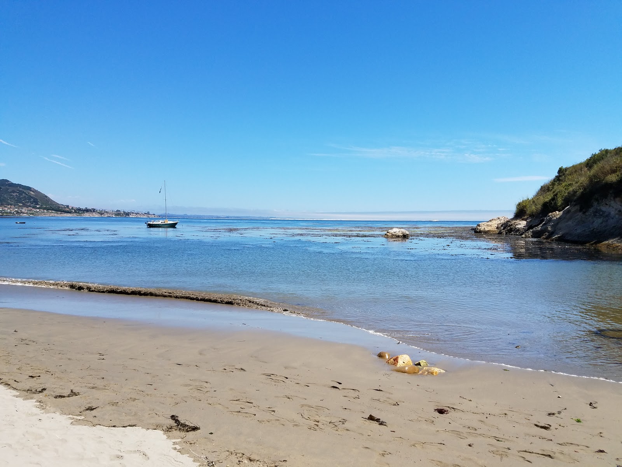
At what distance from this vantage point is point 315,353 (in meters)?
7.64

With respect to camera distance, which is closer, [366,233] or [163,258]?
[163,258]

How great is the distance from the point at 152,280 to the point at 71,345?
996 centimetres

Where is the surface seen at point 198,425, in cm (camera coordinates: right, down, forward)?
(-130, 223, 442)

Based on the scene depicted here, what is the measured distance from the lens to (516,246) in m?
36.0

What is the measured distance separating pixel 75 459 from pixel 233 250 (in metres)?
31.7

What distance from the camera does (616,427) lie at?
482 centimetres

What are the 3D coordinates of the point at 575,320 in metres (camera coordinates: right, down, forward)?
(7.40, 2.43, 10.62)

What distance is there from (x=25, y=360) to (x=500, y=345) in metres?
9.46

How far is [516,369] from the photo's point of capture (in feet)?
23.0

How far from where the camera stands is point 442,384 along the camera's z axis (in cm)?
618

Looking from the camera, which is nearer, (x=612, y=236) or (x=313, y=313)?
(x=313, y=313)

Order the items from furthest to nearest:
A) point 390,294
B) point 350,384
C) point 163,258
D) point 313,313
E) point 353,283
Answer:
point 163,258 → point 353,283 → point 390,294 → point 313,313 → point 350,384

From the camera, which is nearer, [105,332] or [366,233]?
[105,332]

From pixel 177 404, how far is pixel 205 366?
1.74 m

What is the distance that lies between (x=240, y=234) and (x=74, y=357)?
2373 inches

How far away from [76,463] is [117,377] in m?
2.72

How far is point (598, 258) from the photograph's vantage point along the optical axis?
82.9ft

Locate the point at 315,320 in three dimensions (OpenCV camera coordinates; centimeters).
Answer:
(12, 246, 1080)

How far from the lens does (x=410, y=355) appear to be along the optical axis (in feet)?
25.6

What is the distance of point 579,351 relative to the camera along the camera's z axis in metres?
8.03

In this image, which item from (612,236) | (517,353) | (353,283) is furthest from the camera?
(612,236)

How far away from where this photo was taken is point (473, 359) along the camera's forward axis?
7.56 metres
